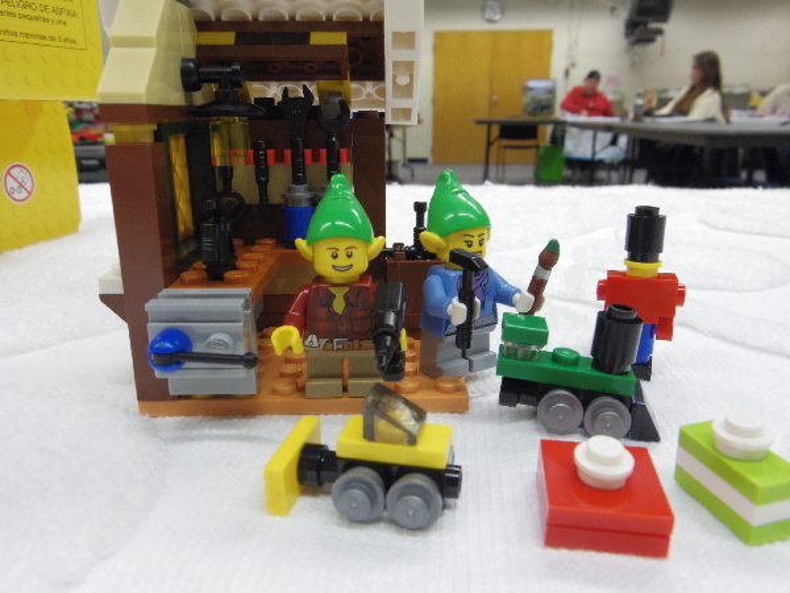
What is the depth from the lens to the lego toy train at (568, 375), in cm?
11.2
